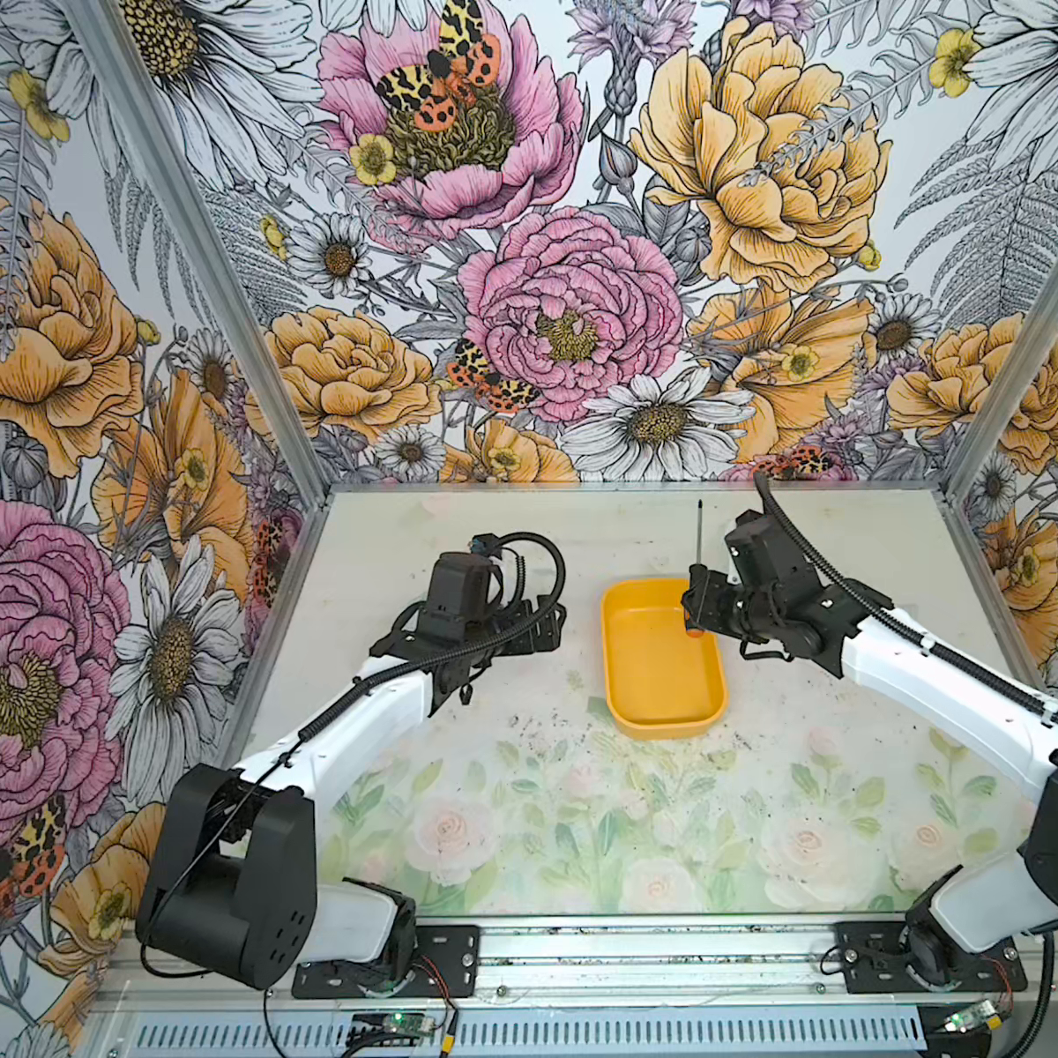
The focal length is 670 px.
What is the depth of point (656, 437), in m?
1.200
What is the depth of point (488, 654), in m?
0.751
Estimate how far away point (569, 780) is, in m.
0.895
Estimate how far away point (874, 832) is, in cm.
85.0
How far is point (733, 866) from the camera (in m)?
0.827
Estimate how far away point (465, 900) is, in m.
0.800
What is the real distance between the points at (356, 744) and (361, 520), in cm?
75.2
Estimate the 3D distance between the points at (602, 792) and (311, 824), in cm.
49.6
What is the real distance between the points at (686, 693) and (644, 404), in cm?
49.2
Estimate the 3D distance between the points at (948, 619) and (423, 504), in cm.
91.3
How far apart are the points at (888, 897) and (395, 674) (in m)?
0.642
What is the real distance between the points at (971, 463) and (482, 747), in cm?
97.8
